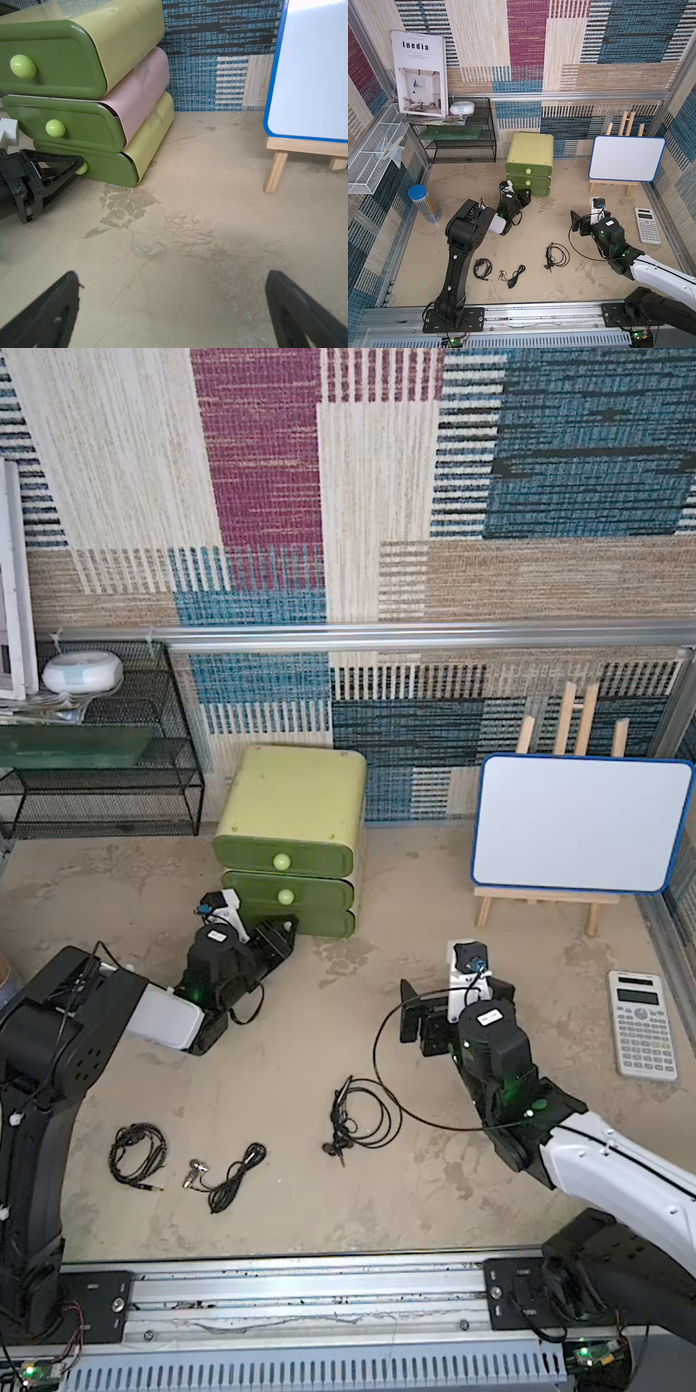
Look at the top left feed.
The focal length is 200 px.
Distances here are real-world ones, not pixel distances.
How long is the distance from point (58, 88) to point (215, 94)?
1.226ft

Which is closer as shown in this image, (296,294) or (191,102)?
(296,294)

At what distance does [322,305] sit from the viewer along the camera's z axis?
8.21 inches

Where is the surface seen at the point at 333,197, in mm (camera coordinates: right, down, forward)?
(237, 33, 292)

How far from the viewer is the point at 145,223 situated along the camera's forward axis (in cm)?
29.6

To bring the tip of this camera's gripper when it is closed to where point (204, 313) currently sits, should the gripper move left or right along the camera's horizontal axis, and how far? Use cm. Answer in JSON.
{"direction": "right", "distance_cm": 3.2}

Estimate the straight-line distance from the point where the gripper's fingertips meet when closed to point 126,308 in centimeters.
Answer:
16.8

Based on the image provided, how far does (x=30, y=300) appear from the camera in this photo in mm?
240

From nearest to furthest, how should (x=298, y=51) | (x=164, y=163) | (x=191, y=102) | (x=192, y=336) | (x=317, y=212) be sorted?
(x=192, y=336) → (x=298, y=51) → (x=317, y=212) → (x=164, y=163) → (x=191, y=102)

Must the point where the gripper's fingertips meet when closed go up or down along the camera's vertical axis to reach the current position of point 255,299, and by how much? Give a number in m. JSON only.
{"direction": "down", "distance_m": 0.080}

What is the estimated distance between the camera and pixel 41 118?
0.966ft

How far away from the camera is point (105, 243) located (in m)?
0.281

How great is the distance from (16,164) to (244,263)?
1.008ft

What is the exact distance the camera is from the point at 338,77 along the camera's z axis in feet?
0.735

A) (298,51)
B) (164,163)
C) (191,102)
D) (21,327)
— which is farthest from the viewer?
(191,102)

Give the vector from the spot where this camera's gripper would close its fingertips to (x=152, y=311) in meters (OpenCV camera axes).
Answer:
(-0.025, 0.093, 0.124)

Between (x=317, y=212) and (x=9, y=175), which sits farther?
(x=317, y=212)

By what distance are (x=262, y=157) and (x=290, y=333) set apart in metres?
0.320

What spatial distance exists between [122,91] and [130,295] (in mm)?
238

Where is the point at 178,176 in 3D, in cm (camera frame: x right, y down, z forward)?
(0.7, 0.3, 35.3)

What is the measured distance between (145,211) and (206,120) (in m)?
0.263

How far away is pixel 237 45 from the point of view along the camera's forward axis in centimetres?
42.7

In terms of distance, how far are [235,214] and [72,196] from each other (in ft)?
0.911

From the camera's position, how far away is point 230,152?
1.253ft

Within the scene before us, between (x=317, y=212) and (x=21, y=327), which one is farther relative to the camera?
(x=317, y=212)

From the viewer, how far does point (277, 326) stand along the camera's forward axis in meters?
0.087

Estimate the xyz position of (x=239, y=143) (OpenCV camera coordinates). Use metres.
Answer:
(0.132, -0.057, 0.395)
